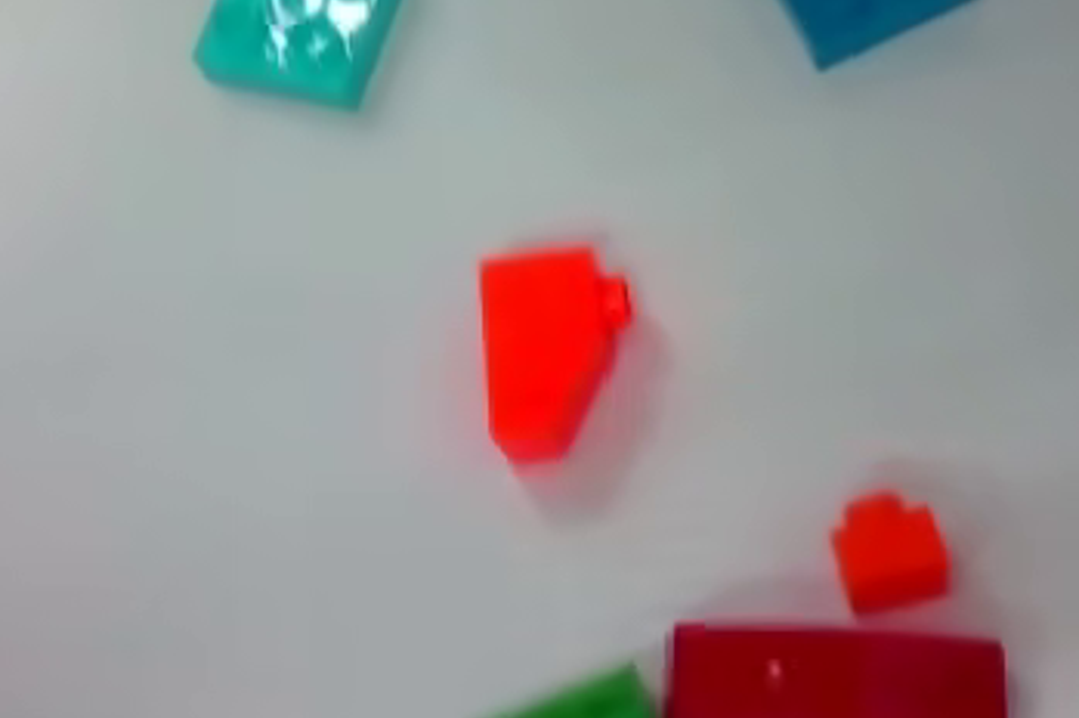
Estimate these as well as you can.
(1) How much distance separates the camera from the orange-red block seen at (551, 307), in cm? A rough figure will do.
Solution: Depth: 30 cm.
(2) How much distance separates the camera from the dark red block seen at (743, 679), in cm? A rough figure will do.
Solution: Depth: 27 cm.
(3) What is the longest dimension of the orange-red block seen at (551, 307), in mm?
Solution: My estimate is 32 mm.
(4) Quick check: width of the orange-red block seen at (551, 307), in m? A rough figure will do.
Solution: It measures about 0.02 m.
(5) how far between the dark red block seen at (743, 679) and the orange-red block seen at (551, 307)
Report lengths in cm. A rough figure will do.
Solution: About 7 cm, straight-line.
